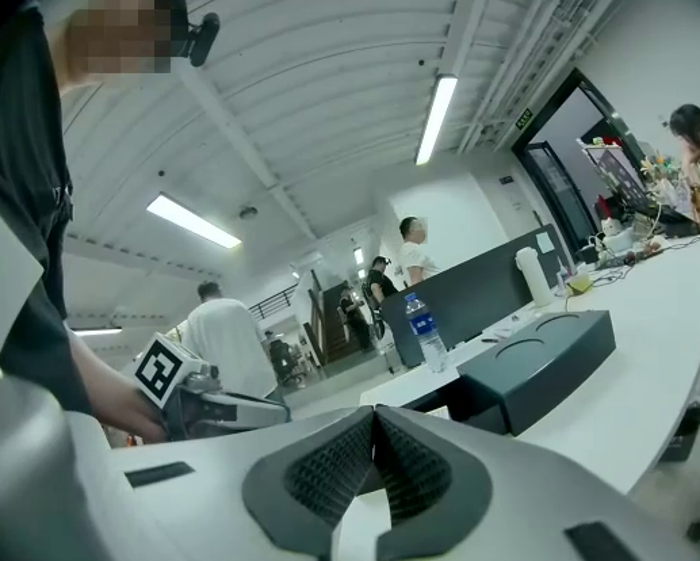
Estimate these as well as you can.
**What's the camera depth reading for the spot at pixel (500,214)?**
roughly 2.60 m

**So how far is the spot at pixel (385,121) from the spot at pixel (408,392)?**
roughly 2.66 m

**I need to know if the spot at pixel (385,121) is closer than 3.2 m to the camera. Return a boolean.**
true

